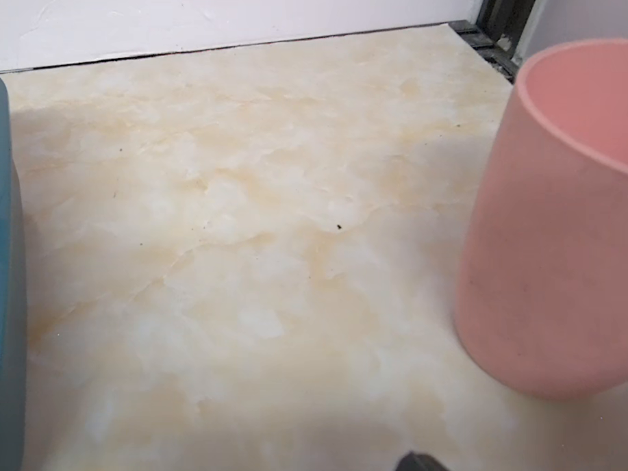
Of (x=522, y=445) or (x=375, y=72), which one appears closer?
(x=522, y=445)

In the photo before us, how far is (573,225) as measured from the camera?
156mm

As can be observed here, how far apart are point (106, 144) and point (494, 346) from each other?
25.0 cm

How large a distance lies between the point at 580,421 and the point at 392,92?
0.773ft

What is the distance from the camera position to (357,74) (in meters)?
0.389

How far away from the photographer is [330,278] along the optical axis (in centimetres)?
24.5

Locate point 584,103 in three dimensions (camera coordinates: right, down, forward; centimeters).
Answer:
(9.0, -4.4, 19.7)

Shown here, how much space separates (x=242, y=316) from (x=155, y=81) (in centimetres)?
22.8

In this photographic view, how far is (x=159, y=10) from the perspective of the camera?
402mm

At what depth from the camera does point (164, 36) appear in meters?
0.417

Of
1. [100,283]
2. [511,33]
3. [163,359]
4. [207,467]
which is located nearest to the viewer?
[207,467]

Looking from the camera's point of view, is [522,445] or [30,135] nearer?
[522,445]

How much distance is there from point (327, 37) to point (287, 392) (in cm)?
35.9

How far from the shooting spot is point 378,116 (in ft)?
1.152

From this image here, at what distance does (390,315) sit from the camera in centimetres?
23.5

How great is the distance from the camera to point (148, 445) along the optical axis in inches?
6.88

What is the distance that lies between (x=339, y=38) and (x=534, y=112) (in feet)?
1.035

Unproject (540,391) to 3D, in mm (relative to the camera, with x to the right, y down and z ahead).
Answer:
(83, 56, 214)

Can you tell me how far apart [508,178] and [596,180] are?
24 millimetres

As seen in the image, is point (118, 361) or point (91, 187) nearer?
point (118, 361)

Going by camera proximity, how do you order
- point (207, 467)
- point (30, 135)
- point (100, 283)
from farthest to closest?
point (30, 135), point (100, 283), point (207, 467)

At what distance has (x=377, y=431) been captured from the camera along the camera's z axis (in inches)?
7.75

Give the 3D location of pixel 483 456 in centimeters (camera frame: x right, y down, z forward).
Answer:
(5.9, 7.6, 19.9)
